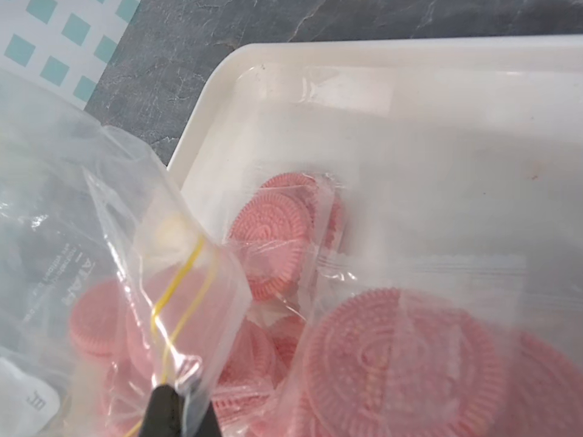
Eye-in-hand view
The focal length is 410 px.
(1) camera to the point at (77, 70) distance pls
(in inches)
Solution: 19.5 in
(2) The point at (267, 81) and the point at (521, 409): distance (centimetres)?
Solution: 18.2 cm
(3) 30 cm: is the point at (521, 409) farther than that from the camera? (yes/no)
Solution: No
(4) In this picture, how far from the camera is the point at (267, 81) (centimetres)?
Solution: 24.0 cm
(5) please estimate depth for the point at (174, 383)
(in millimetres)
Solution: 83 mm
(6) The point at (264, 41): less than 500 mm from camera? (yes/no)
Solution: Yes
